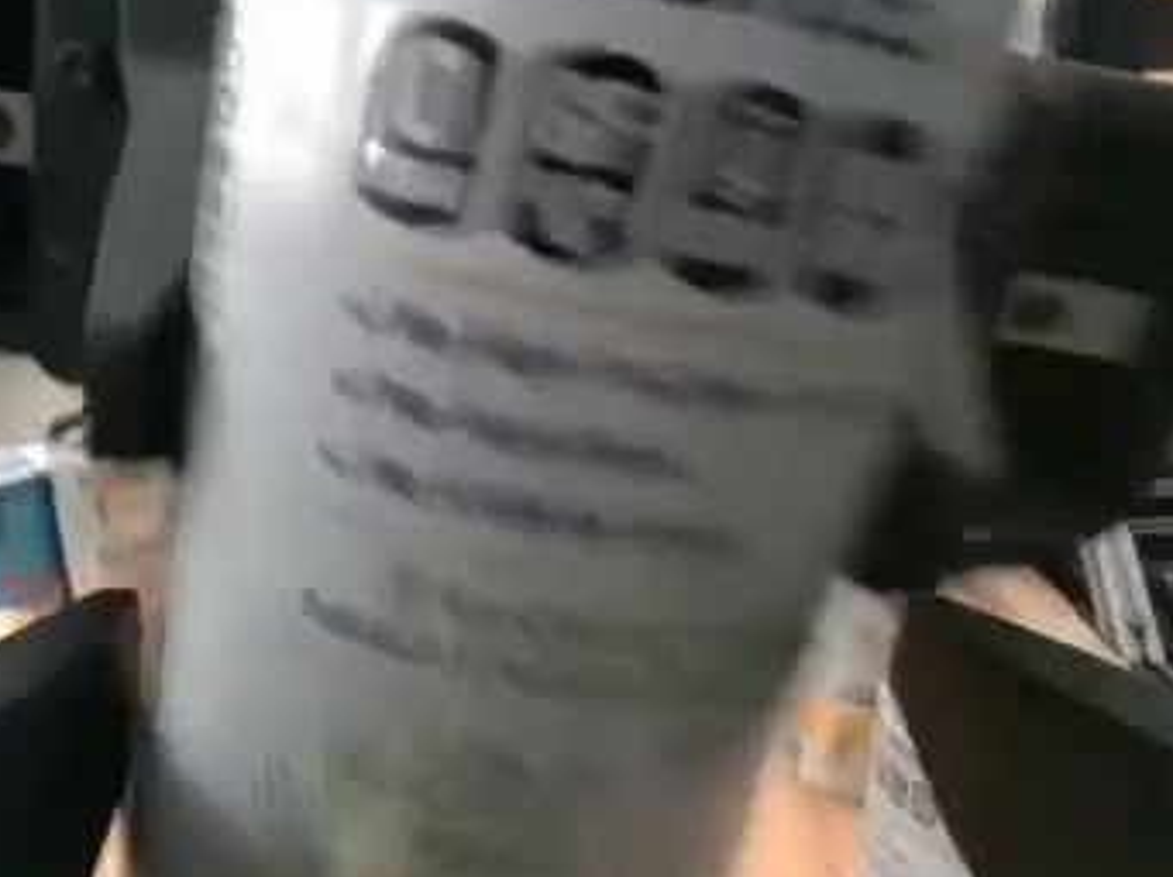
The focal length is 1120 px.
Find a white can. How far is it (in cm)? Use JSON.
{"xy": [607, 108], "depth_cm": 5.8}
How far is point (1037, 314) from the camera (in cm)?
15.0
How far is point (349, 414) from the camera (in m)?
0.066
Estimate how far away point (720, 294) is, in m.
0.061
